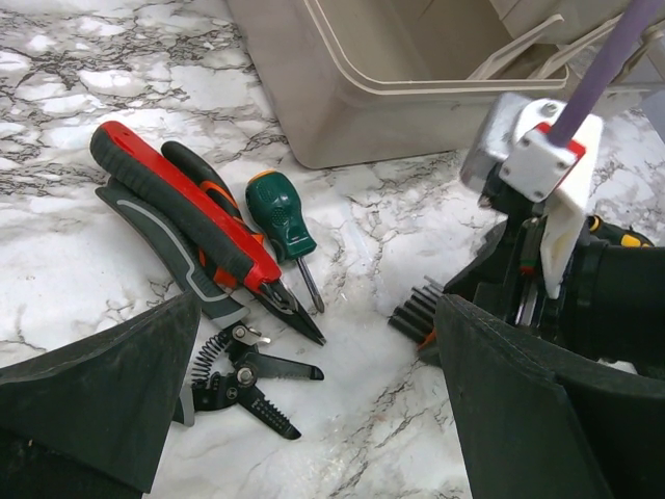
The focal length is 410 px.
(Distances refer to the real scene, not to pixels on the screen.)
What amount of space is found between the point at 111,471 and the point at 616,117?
71.3cm

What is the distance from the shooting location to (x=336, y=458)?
0.24 metres

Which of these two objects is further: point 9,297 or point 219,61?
point 219,61

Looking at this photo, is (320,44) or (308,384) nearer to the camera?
(320,44)

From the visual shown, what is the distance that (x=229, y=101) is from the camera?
30.9cm

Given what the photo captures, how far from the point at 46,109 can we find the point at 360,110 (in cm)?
19.5

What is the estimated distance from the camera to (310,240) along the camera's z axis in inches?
10.43

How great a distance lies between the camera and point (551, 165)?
143mm

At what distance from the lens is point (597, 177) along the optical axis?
0.49 m

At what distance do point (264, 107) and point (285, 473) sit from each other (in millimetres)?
259

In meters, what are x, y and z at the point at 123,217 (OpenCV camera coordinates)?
(-0.116, -0.020, 0.220)

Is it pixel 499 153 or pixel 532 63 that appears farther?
pixel 532 63

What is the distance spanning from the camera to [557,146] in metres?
0.14

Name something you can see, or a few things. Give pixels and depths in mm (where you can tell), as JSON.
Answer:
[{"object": "green screwdriver", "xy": [277, 214], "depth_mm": 258}, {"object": "wire stripper", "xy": [245, 379]}]

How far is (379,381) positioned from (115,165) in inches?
8.21

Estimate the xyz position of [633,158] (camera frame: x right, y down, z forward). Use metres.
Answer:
(0.408, -0.131, 0.551)

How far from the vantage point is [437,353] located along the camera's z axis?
10.98 inches

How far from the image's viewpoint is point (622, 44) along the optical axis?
0.387 feet
